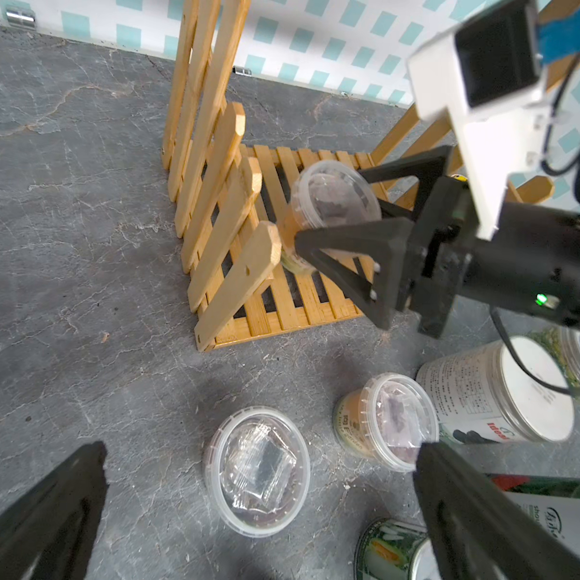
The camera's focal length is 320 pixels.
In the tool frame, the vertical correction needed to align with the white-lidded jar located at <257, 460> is 0.10 m down.
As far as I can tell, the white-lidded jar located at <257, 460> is 0.21 m from the camera.
